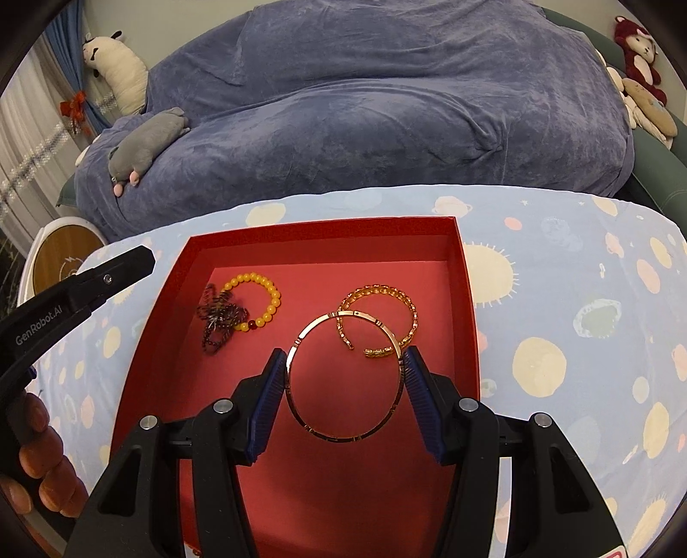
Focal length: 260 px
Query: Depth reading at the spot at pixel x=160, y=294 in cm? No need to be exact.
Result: 19 cm
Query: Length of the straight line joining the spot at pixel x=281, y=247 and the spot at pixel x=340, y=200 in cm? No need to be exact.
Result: 10 cm
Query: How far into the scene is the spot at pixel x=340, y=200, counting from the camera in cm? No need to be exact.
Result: 29 cm
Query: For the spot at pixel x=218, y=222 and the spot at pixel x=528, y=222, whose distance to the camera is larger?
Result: The spot at pixel x=218, y=222
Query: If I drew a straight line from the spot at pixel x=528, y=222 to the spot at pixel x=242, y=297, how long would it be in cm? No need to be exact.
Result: 29 cm
